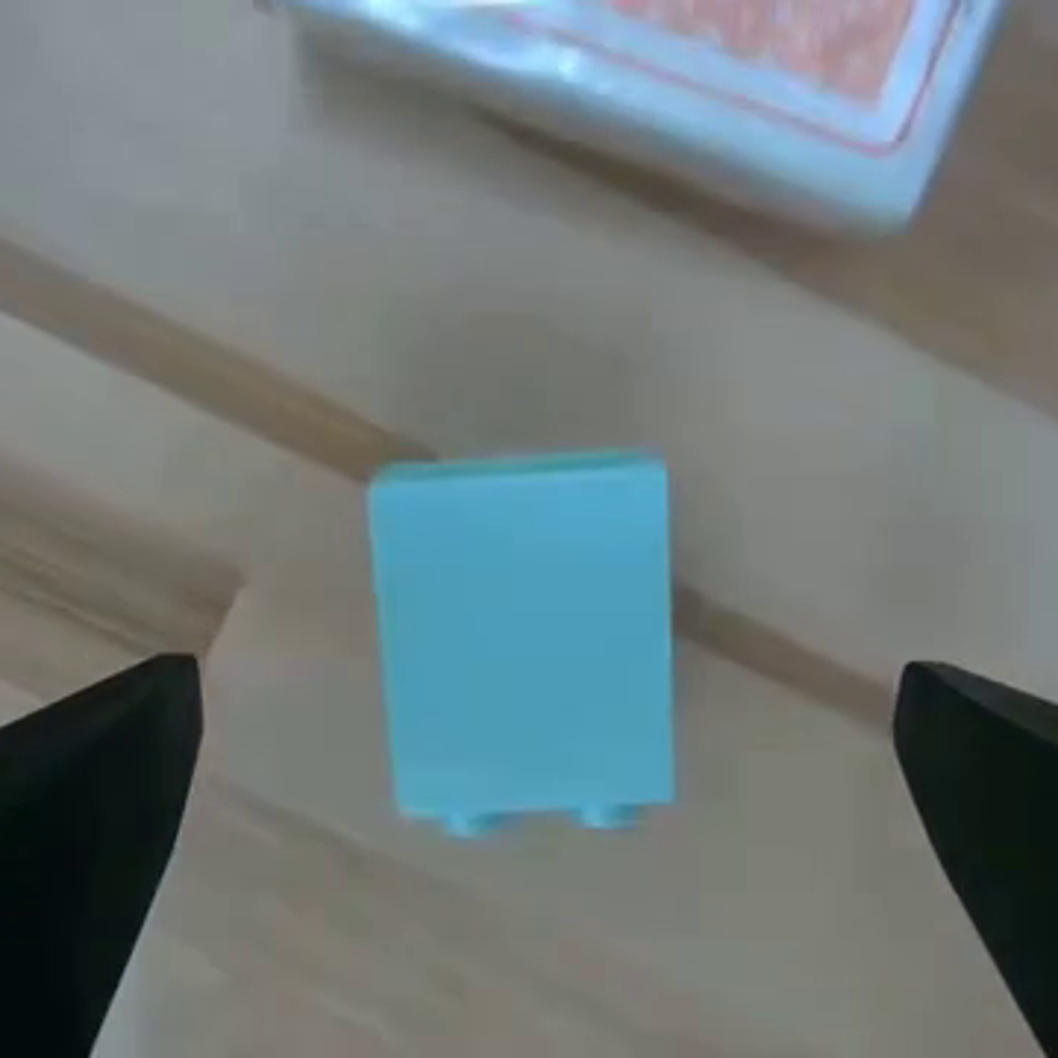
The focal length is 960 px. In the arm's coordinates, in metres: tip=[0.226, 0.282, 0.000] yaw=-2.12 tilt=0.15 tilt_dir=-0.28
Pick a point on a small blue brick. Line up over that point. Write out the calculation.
Small blue brick: pixel (524, 639)
Spot straight below the gripper: (558, 696)
Offset right in the picture ≈ -0.004 m
Offset up in the picture ≈ 0.009 m
Picture right, in the arm's axes = (cos(yaw), sin(yaw)) = (cos(-2.12), sin(-2.12)) = (-0.522, -0.853)
Picture up, in the arm's axes = (-sin(yaw), cos(yaw)) = (0.853, -0.522)
Move = offset right × picture right + offset up × picture up = -0.004 × (-0.522, -0.853) + 0.009 × (0.853, -0.522) = (0.010, -0.001) m
Target = tip + move = (0.226, 0.282) + (0.010, -0.001) = (0.236, 0.281) m
Length of the move = √(0.010² + (-0.001)²) = 0.010 m
Lined up before the move (within 0.02 m)? 0.010 < 0.02, so yes
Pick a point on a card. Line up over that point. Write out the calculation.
Card: pixel (703, 83)
Spot straight below the gripper: (558, 696)
Offset right in the picture ≈ 0.012 m
Offset up in the picture ≈ 0.064 m
Picture right, in the arm's axes = (cos(yaw), sin(yaw)) = (cos(-2.12), sin(-2.12)) = (-0.522, -0.853)
Picture up, in the arm's axes = (-sin(yaw), cos(yaw)) = (0.853, -0.522)
Move = offset right × picture right + offset up × picture up = 0.012 × (-0.522, -0.853) + 0.064 × (0.853, -0.522) = (0.048, -0.044) m
Target = tip + move = (0.226, 0.282) + (0.048, -0.044) = (0.274, 0.238) m
Length of the move = √(0.048² + (-0.044)²) = 0.065 m
Lined up before the move (within 0.02 m)? 0.065 ≥ 0.02, so no
